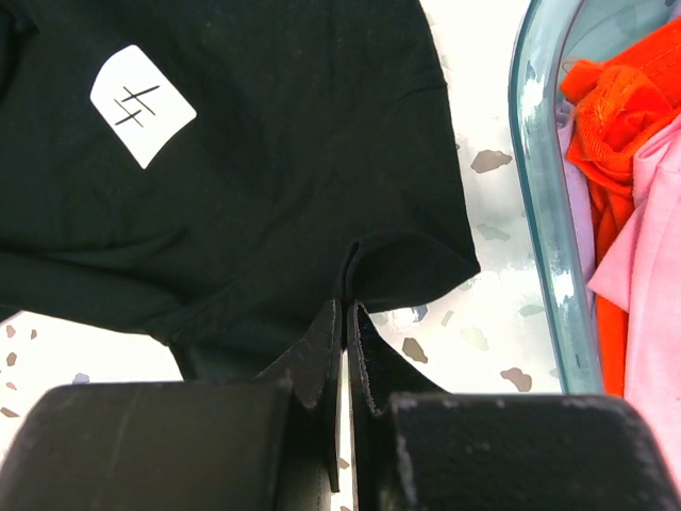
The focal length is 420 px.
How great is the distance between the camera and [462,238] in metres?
0.229

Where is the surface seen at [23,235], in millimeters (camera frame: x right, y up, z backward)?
(-230, 19, -293)

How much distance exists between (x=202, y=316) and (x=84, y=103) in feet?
0.507

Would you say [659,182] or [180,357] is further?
[180,357]

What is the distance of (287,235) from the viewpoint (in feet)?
0.824

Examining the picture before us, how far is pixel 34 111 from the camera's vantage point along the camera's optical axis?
0.272 metres

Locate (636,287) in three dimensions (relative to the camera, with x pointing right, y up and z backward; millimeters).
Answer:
(127, -11, -182)

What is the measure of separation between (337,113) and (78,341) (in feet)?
0.812

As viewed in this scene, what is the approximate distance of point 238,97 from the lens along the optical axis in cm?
24.2

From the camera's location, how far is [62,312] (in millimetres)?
277

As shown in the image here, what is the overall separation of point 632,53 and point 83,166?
317mm

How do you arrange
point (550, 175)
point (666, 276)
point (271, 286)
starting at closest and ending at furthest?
point (550, 175) < point (666, 276) < point (271, 286)

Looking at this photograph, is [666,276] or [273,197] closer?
[666,276]

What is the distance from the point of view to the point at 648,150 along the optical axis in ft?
0.550

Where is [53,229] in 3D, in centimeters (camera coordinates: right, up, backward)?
(-20.5, 2.3, -28.8)

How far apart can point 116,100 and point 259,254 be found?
0.116 metres

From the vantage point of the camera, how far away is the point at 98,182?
10.69 inches

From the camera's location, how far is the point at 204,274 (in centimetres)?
26.3

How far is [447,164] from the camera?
229mm

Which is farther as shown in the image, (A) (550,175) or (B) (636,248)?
(B) (636,248)

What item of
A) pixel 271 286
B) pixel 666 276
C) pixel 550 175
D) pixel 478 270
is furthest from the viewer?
pixel 271 286

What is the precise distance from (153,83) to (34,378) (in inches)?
9.72

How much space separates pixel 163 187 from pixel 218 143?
0.046 meters
